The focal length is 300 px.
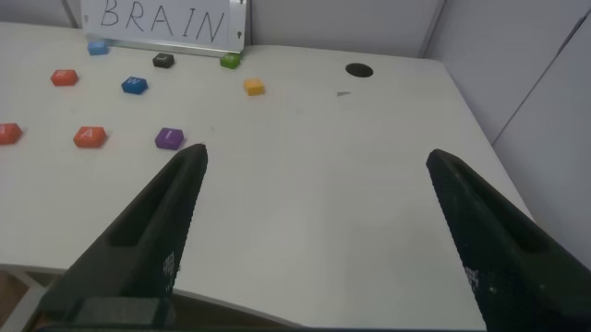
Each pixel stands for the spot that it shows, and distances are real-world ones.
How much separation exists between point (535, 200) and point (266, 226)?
0.384 meters

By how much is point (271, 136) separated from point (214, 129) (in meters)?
0.090

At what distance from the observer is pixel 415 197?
400 mm

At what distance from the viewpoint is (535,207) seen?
422 millimetres

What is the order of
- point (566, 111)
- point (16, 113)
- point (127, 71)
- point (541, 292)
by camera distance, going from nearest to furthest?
1. point (541, 292)
2. point (566, 111)
3. point (16, 113)
4. point (127, 71)

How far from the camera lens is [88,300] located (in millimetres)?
62

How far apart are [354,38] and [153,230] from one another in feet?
2.348

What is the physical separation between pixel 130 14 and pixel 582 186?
803 mm

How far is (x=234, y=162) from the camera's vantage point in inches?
16.57

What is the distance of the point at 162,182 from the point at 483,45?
2.120 feet

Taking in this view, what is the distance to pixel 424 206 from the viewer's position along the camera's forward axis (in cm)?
39.1

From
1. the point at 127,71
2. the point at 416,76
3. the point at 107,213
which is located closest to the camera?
the point at 107,213

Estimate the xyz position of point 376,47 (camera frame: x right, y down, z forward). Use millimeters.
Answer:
(198, -291, 712)

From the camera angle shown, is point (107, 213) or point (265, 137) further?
point (265, 137)

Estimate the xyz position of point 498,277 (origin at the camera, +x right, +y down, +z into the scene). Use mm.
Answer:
(57, 30, 83)

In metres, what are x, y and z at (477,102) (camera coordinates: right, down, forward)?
(0.349, -0.126, 0.562)

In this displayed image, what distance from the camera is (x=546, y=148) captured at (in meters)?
0.412

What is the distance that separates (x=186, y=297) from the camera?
0.304 meters

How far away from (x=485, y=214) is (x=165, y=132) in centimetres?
42.3

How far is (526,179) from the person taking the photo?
440 millimetres

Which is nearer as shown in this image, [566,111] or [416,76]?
[566,111]

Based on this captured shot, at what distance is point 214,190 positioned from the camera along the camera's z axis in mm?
384

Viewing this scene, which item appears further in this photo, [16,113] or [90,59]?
[90,59]
